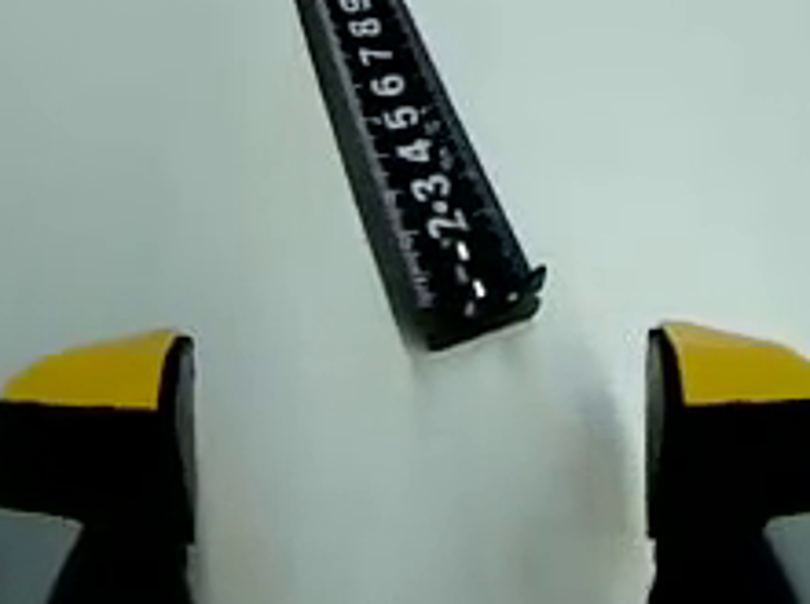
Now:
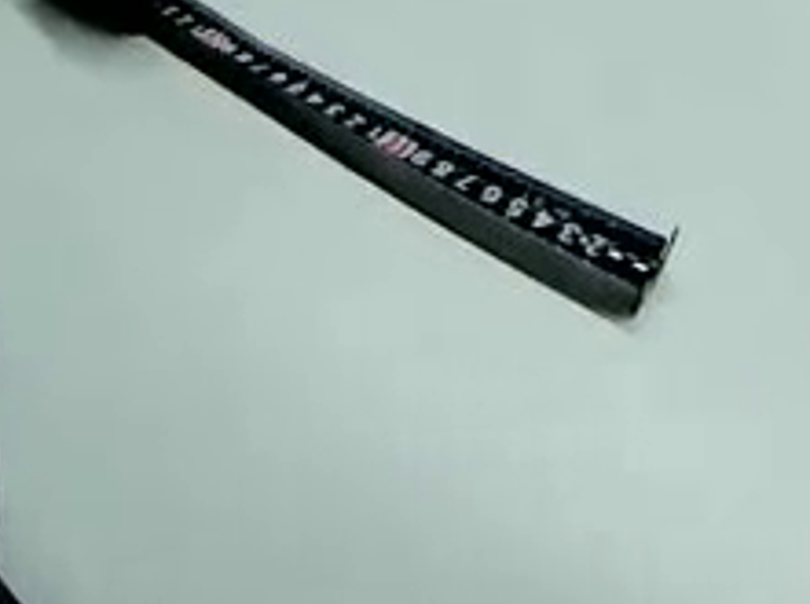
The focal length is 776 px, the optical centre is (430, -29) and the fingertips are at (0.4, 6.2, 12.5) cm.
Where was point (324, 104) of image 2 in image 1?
out of view
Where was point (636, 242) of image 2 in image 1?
[496, 259]
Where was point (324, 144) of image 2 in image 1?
out of view
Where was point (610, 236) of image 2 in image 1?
[473, 224]
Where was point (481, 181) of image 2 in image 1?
[391, 63]
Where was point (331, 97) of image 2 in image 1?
out of view
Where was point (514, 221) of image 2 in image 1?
[381, 134]
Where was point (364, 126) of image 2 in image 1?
out of view
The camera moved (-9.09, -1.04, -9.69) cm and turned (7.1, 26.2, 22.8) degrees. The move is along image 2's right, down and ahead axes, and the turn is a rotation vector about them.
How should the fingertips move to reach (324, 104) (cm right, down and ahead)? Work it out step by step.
In image 1: out of view, so can't triangulate
Estimated depth ≈ 29.0 cm
Right of the camera = (x − centre x) × depth ÷ focal length = (324 − 430) × 29.0 ÷ 776 = -4.0 cm
Down from the camera = (y − centre y) × depth ÷ focal length = (104 − (-29)) × 29.0 ÷ 776 = 5.0 cm
Offset = (right, down, depth) − fingertips = (-4.0, 5.0, 29.0) − (0.4, 6.2, 12.5) = (-4.4, -1.2, 16.5) cm
Between the fingers? no
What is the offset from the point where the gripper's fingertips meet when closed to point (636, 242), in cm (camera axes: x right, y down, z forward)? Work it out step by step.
In image 1: (496, 259)
Lens distortion: large, but it has little effect on this depth
Corrected for the turn = (496, 259) rotated by (-7.1, -26.2, -22.8) degrees = (273, 406)
Shift in x = 273 − 636 = -363 px
Pixels from centre = 273 − 430 = -157 px
Depth = (focal length × move right − pixels from centre × move ahead) ÷ shift = (776 × (-9.09) − (-157) × (-9.69)) ÷ (-363) = (-7053.84 − 1521.33) ÷ (-363) = -8575.17 ÷ (-363) = 23.6 cm
Right of the camera ≈ 6.7 cm
Down from the camera ≈ 8.9 cm
Offset = (right, down, depth) − fingertips = (6.7, 8.9, 23.6) − (0.4, 6.2, 12.5) = (6.3, 2.7, 11.1) cm
Between the fingers? no
